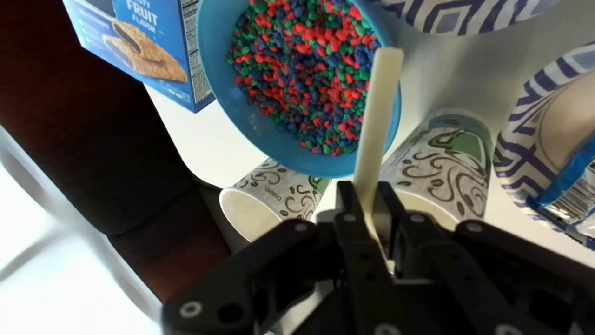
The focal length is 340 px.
Operator: Quick one: depth of the white spoon at (378, 116) in mm? A rough figure will do. Digits only.
Robot: 146
Operator: Quick one: depth of the point at (241, 113) in mm? A rough figure will do. Digits only.
Robot: 319
Operator: Kindly provide the distance between the point at (51, 258) and the white spoon at (378, 116). I need it in mm. A rough figure will do. Digits only.
Robot: 1329
Operator: distance from the point at (98, 156) to the point at (403, 159) in mm? A rough figure will do. Digits only.
Robot: 943
